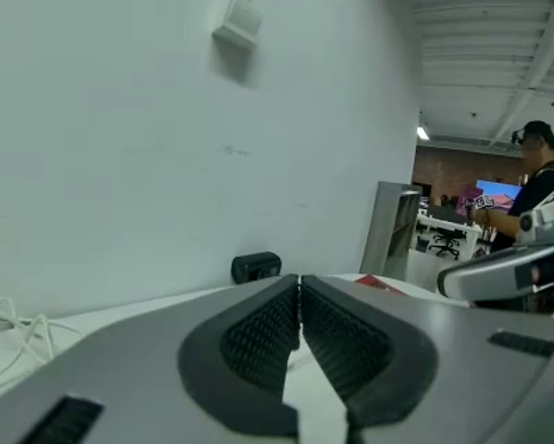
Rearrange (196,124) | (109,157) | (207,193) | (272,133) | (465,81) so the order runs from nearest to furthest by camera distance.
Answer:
(109,157) → (196,124) → (207,193) → (272,133) → (465,81)

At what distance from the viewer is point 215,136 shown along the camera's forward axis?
1.276 ft

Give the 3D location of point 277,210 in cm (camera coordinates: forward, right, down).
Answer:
(58.3, 0.0, -3.2)

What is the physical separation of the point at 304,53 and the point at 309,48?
31mm

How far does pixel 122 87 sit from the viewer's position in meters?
0.24

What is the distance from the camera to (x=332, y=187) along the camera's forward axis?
29.87 inches

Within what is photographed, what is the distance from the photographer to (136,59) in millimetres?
237

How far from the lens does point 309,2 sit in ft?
1.30

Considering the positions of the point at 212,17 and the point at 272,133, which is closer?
the point at 212,17

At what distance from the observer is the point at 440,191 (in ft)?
15.91

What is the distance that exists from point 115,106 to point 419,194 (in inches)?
76.71

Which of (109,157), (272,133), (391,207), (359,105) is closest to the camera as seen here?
(109,157)

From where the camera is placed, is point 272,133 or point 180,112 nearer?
point 180,112

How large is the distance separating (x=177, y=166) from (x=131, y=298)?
10.60 inches

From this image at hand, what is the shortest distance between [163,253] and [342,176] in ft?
2.18

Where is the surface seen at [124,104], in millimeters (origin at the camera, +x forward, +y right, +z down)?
(257, -244, -172)

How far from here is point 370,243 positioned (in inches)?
46.76

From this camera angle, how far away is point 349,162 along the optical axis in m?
0.80

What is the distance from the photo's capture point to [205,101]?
34.6 cm

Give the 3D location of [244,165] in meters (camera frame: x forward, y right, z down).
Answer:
(0.462, -0.074, -0.126)

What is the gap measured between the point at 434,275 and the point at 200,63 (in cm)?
187.4

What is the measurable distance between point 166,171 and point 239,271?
277 mm

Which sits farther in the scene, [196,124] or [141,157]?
[196,124]
